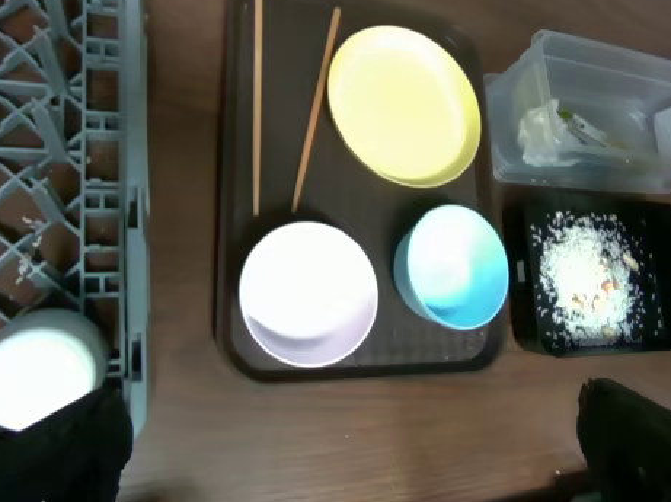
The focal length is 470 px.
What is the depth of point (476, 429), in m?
0.481
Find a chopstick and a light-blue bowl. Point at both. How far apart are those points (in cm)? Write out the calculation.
Chopstick: at (335, 19), depth ≈ 50.8 cm
Light-blue bowl: at (451, 262), depth ≈ 49.3 cm
Difference in the image plane ≈ 28.8 cm
Depth difference = 50.8 - 49.3 = 1.5 cm
Distance = √(difference in the image plane² + depth difference²) = √(28.8² + 1.5²) = 28.8 cm
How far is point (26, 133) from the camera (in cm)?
36.7
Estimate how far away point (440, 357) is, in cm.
48.0
